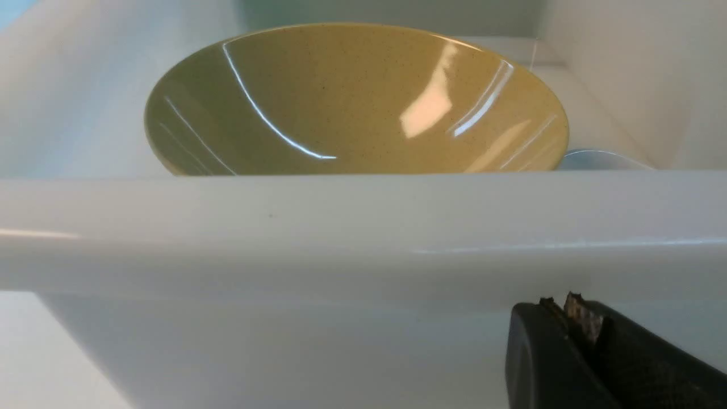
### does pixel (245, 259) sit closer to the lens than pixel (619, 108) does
yep

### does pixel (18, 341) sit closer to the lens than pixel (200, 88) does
yep

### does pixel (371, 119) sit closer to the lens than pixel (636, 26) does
yep

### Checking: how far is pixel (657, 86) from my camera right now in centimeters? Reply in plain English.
41.2 cm.

